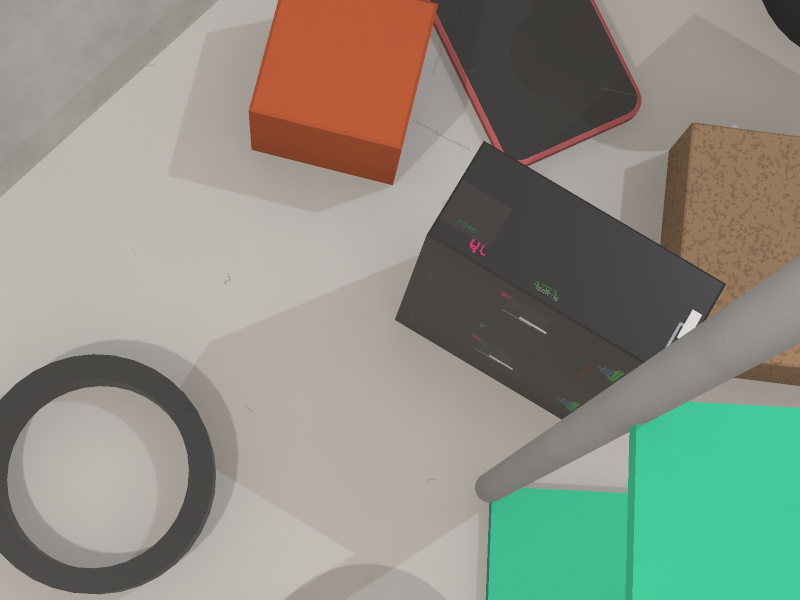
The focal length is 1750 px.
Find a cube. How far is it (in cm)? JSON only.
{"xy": [341, 83], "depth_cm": 69.9}
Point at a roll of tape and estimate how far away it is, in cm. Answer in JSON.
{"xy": [199, 475], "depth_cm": 70.7}
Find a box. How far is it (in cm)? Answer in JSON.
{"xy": [547, 287], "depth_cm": 57.6}
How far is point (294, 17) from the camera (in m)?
0.702
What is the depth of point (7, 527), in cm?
69.8
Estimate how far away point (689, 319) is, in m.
0.578
